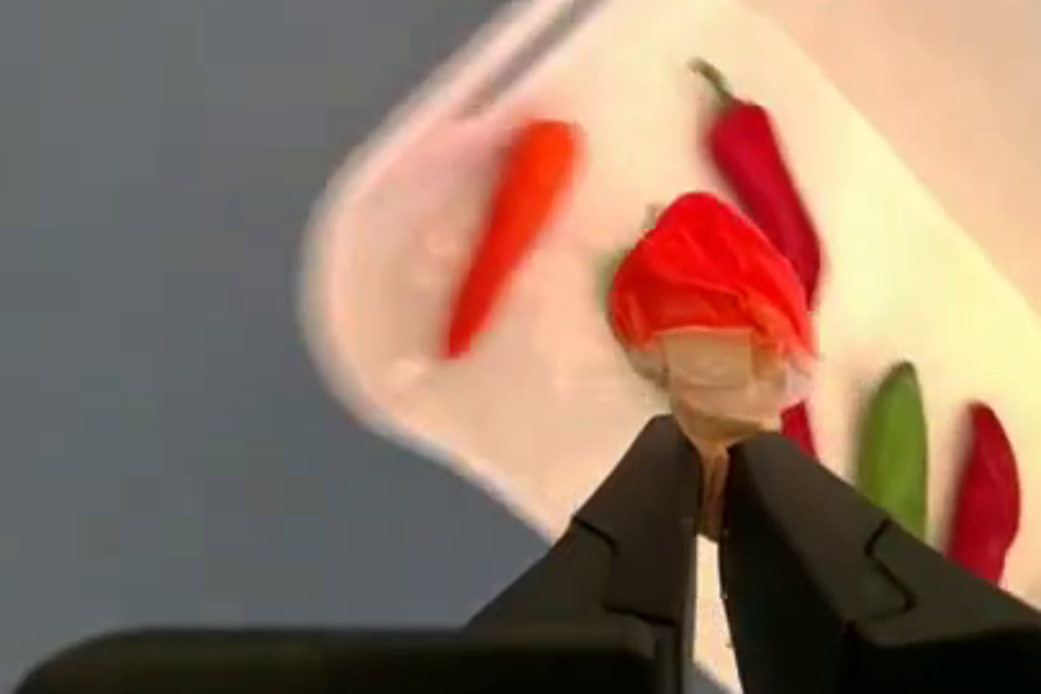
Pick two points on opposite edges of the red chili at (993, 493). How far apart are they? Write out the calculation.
True size ≈ 1.6 cm
Edges: (956, 488), (1020, 498)
Size in pixels = √((1020 − 956)² + (498 − 488)²) = 65 px
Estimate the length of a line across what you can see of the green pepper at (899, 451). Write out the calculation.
True size ≈ 1.6 cm
Edges: (859, 451), (926, 451)
Size in pixels = 926 − 859 = 67 px
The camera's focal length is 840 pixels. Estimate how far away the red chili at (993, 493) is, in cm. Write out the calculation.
Distance from the camera = focal length × true size ÷ size in pixels = 840 × 1.6 ÷ 65 = 20.7 cm
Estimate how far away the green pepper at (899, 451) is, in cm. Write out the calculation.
Distance from the camera = focal length × true size ÷ size in pixels = 840 × 1.6 ÷ 67 = 20.1 cm
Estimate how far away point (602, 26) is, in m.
0.201
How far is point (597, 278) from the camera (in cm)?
19.9
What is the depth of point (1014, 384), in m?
0.227
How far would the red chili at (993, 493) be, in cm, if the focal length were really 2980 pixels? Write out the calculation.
Distance from the camera = focal length × true size ÷ size in pixels = 2980 × 1.6 ÷ 65 = 73.4 cm
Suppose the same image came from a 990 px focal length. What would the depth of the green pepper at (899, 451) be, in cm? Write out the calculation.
Distance from the camera = focal length × true size ÷ size in pixels = 990 × 1.6 ÷ 67 = 23.6 cm
